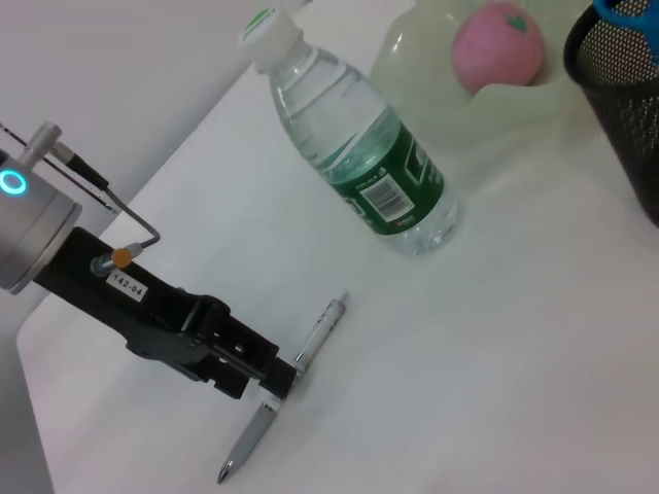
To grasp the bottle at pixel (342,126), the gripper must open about 6 cm.
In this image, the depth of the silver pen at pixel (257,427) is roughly 40 cm.
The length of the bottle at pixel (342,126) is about 18 cm.
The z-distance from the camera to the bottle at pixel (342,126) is 35 cm.
